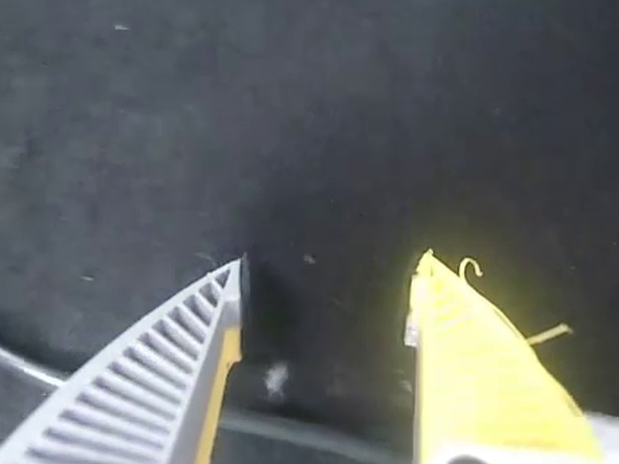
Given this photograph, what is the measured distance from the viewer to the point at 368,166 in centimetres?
12.6

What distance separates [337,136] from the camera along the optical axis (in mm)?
125

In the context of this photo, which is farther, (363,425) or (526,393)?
(363,425)

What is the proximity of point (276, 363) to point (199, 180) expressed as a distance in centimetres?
4.3

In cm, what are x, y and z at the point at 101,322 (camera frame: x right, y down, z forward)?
(-4.5, 1.9, 13.4)

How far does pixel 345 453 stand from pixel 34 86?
4.04 inches

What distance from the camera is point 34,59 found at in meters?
0.125

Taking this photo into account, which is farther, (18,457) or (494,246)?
(494,246)

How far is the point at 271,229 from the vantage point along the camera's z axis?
129mm

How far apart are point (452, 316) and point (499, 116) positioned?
0.144 ft

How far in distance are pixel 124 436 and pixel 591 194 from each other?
99mm

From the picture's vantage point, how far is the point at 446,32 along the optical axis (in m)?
0.121

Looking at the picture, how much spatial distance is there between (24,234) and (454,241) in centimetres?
9.1

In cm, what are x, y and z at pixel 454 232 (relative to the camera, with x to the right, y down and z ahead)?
(3.0, 0.0, 12.8)

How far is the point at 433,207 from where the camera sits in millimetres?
127

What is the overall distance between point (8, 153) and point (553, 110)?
0.113 meters

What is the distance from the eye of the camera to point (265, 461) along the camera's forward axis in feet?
0.456

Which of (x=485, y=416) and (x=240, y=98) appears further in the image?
(x=240, y=98)

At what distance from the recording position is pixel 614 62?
12.1 centimetres

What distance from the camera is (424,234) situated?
128 mm

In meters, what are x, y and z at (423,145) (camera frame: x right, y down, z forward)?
(0.023, -0.018, 0.125)
